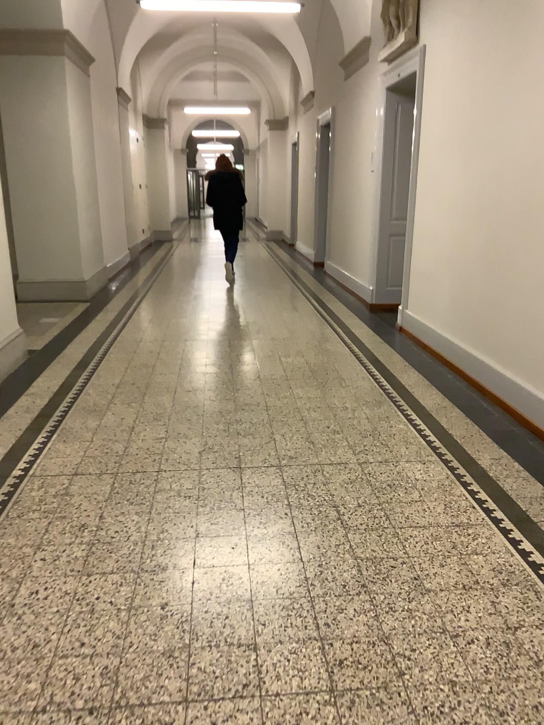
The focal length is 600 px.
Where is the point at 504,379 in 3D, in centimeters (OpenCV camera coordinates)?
(143, 15, 366)

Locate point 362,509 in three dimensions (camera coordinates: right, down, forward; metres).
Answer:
(0.39, 0.66, 2.55)

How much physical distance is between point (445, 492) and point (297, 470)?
689 mm

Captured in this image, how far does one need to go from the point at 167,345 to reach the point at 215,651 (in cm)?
342

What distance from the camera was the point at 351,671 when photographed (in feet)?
5.60

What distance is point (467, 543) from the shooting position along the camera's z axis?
2.29 meters

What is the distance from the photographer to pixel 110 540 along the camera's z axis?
91.3 inches

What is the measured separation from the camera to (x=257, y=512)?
2527 mm

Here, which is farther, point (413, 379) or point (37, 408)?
point (413, 379)

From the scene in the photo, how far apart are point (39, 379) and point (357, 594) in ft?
9.67

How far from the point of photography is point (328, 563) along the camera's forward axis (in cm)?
218

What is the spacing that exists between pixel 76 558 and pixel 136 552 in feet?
0.70

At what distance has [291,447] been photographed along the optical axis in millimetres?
3150

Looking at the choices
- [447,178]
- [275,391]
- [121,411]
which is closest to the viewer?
[121,411]

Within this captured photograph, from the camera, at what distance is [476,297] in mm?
4168

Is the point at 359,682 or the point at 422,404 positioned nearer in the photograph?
the point at 359,682

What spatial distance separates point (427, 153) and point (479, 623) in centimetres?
380

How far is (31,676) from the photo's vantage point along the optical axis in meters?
1.70

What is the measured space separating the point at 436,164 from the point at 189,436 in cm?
296

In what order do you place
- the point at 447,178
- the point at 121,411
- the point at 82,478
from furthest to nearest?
the point at 447,178 → the point at 121,411 → the point at 82,478

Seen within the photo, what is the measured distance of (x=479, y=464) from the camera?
295 centimetres

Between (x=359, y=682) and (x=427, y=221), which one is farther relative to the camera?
(x=427, y=221)

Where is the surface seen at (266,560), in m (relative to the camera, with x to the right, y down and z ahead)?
(-0.02, 0.76, 2.20)
